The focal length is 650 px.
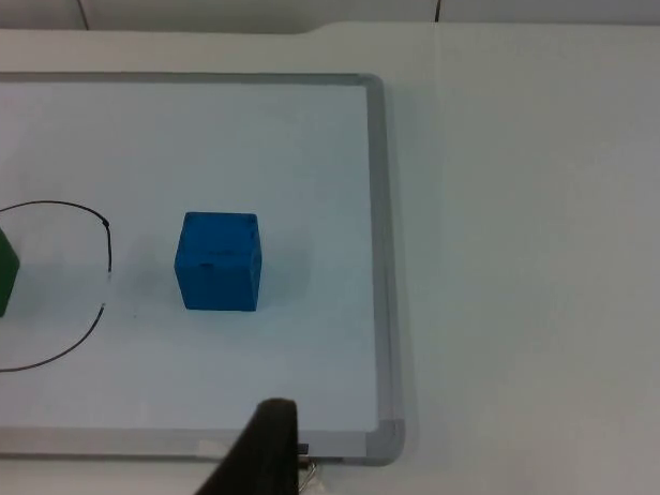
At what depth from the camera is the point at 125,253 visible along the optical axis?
1.620 ft

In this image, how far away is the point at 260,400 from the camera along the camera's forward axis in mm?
411

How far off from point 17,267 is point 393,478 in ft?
1.022

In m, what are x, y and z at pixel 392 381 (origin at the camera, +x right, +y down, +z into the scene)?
(0.041, 0.087, 0.420)

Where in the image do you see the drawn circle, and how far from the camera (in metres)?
(91, 225), 0.513 metres

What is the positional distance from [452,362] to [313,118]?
274mm

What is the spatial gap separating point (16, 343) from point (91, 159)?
0.187 meters

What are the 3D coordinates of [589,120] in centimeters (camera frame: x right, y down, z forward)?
(23.5, -11.5, 60.2)

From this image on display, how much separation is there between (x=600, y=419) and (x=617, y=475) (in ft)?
0.117

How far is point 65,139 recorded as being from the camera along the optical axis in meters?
0.582

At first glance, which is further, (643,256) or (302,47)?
(302,47)

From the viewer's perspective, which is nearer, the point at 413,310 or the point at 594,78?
the point at 413,310

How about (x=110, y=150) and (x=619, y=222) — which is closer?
(x=619, y=222)

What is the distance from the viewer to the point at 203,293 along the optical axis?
44.0 centimetres

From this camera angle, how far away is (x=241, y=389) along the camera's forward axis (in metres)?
0.416

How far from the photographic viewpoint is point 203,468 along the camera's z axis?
38.7 cm

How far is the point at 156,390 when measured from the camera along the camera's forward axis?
41.7 centimetres

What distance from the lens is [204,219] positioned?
1.456 ft
